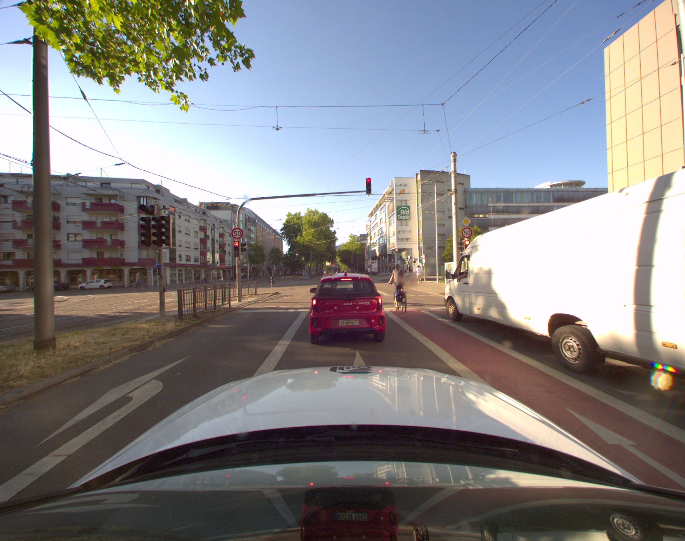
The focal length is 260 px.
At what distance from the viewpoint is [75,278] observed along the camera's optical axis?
42.5 m

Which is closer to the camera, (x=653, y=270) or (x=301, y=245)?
(x=653, y=270)

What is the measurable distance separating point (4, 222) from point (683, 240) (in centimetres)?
6484

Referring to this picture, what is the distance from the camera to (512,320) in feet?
17.0

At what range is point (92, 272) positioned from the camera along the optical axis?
43.3 m

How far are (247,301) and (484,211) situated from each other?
66.4 m

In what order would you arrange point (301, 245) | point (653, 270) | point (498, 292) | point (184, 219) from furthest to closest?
point (301, 245) > point (184, 219) > point (498, 292) > point (653, 270)

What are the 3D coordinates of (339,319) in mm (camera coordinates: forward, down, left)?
(5149, 1000, 153)

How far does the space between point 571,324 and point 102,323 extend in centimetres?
1290

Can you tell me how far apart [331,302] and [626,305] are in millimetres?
4287

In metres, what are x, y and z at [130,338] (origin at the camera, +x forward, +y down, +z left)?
(5.42, 1.45, 4.59)

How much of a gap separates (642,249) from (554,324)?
6.08ft

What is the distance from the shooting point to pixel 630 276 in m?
3.08

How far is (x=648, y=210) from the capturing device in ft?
9.79

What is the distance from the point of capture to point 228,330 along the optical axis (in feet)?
22.5

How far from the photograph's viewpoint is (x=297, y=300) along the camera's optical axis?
1375cm

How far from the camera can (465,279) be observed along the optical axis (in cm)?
704

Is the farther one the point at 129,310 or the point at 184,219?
the point at 184,219

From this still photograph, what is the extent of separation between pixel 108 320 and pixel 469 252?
1284 cm

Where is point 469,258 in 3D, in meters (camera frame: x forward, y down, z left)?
(6.89, -0.28, -3.28)

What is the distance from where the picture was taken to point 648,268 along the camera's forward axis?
9.53 ft

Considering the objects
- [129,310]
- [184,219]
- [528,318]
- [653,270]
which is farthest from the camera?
[184,219]

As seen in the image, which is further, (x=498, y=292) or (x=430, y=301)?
(x=430, y=301)
